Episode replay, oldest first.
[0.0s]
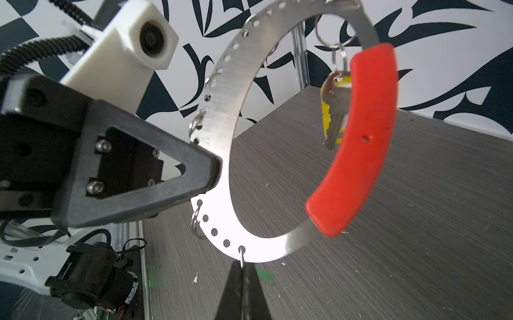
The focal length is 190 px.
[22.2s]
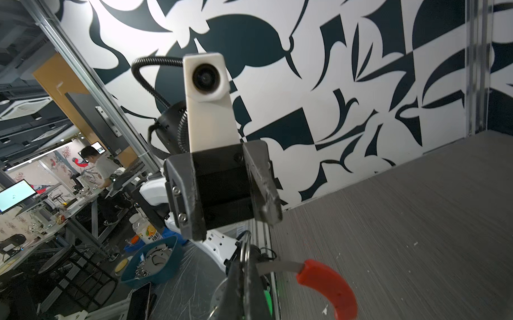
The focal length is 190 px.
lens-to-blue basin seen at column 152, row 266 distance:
716 mm
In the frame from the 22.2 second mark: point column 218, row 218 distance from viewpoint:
167 mm
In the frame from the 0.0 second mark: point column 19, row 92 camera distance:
75 mm
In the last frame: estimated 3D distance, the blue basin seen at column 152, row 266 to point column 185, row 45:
757 mm
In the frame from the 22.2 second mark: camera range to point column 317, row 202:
671 mm
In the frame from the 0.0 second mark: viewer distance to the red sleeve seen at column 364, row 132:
84 mm
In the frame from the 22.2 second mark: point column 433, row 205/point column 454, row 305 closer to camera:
Point column 454, row 305
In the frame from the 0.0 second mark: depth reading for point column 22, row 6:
338 mm
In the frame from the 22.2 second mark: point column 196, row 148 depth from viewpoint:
177 mm
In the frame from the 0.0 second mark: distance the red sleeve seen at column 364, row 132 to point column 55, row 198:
157 mm
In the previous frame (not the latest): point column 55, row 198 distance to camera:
93 mm
